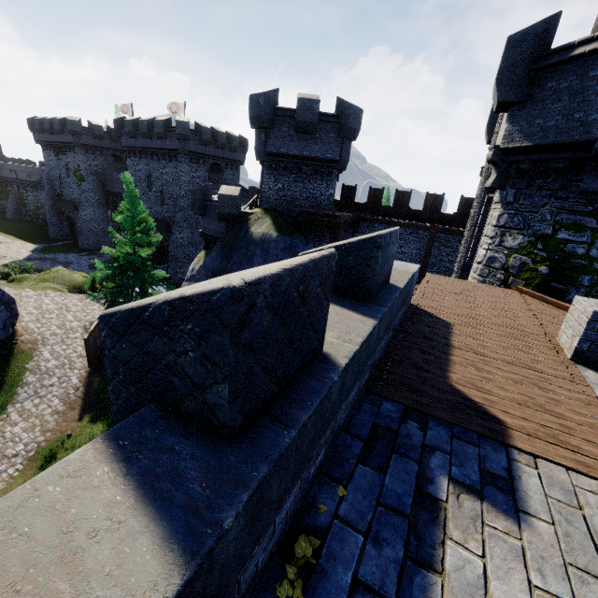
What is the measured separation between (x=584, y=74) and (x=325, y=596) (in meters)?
12.7

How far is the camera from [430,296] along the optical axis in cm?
826

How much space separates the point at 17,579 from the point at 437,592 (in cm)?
240

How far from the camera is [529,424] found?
372 centimetres

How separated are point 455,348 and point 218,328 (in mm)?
5205

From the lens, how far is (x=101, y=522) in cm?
130

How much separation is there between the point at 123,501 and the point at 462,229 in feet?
70.8

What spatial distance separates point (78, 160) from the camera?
41469mm

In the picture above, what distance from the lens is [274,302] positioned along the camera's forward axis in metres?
1.77

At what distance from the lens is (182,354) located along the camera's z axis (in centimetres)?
175

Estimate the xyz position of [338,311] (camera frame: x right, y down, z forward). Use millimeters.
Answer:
(512, 163, 3855)

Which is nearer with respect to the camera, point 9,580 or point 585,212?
point 9,580

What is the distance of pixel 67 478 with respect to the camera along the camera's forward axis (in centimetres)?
147

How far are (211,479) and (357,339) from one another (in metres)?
2.02

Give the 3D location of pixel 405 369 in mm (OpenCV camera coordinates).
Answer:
(1638, 1089, 4617)

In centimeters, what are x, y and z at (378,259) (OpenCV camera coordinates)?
(110, -55, 411)

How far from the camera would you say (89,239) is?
44.3 meters

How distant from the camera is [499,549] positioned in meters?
2.35

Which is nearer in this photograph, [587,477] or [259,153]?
[587,477]

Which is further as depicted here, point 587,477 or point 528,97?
point 528,97

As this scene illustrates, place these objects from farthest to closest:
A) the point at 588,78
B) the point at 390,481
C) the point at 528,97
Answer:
the point at 528,97
the point at 588,78
the point at 390,481

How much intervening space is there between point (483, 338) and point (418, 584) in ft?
16.4

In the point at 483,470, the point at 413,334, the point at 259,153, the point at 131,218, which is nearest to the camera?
the point at 483,470
